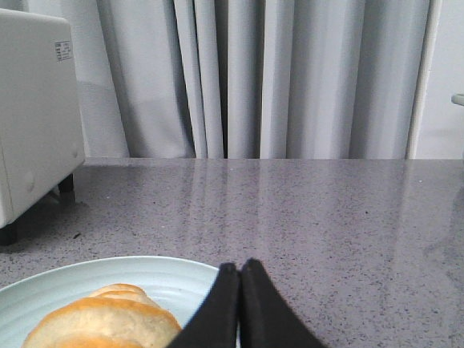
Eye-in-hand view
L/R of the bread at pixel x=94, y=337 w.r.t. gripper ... left
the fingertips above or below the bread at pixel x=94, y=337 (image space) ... above
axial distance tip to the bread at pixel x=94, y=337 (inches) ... 1.8
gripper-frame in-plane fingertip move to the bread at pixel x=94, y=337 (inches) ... 2.7 to the left, then 2.3 down
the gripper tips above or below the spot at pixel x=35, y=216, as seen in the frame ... below
